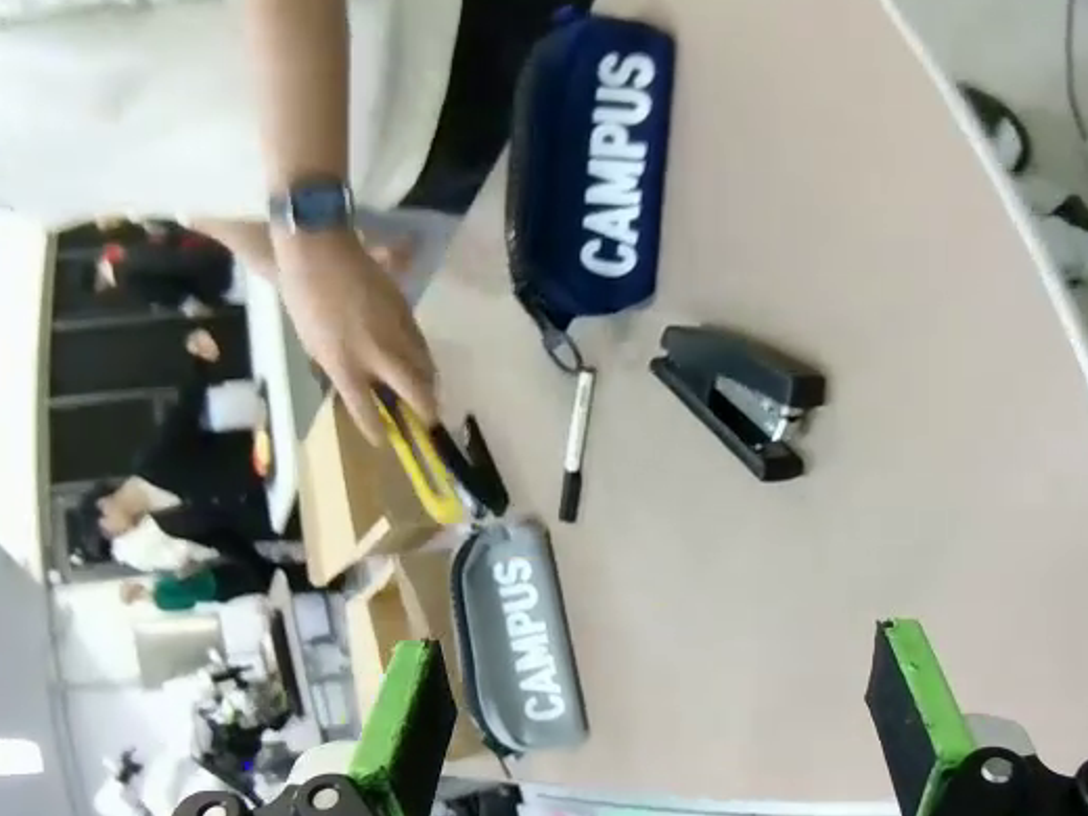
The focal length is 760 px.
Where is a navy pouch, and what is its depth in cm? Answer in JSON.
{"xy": [597, 78], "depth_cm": 45.9}
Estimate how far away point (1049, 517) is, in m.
0.30
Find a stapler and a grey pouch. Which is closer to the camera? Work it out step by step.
Stapler: pixel (754, 396), depth ≈ 42.2 cm
Grey pouch: pixel (517, 660), depth ≈ 67.7 cm
Comparison: 42.2 < 67.7
Closer to the camera: stapler
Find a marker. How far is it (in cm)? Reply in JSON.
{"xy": [568, 507], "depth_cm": 63.9}
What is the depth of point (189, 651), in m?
5.35
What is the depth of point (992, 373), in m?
0.32
